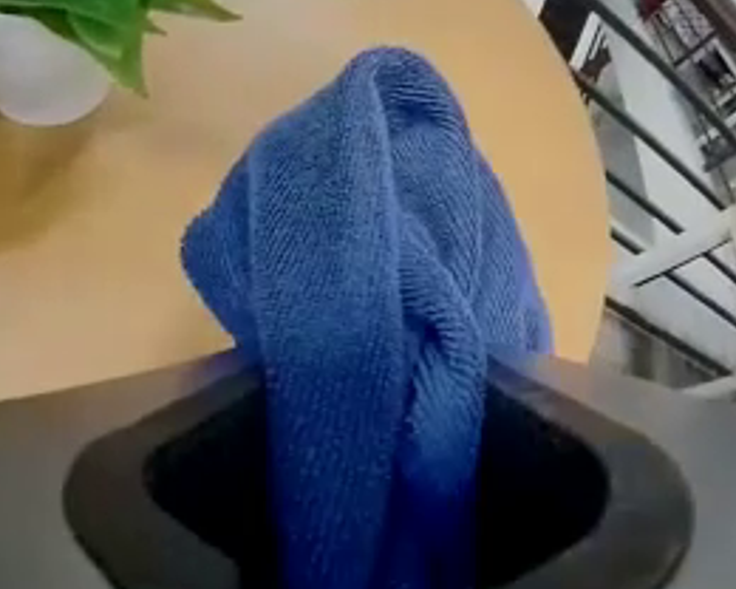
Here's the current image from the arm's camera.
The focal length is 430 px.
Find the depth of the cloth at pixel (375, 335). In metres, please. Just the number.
0.092
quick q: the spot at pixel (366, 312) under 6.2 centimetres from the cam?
No.
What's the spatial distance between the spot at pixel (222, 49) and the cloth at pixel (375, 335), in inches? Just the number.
11.1
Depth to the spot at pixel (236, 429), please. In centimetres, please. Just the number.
8.8
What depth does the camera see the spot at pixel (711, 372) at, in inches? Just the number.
79.5
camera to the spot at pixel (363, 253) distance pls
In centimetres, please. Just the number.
9.1
